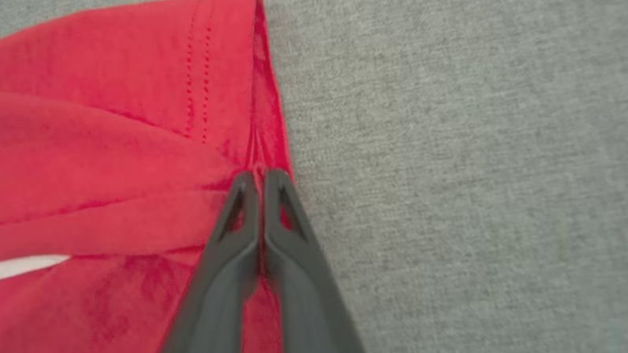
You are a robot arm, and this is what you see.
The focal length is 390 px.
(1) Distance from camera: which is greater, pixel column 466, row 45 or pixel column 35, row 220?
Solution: pixel column 466, row 45
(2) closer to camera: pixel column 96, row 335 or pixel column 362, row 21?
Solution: pixel column 96, row 335
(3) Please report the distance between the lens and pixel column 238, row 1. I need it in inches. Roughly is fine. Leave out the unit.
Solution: 4
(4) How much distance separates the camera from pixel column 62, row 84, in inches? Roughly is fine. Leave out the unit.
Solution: 4
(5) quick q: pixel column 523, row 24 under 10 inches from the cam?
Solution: Yes.
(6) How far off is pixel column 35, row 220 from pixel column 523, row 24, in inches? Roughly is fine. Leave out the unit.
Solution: 6
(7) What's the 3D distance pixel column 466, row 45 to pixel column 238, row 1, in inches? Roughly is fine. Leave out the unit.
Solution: 3
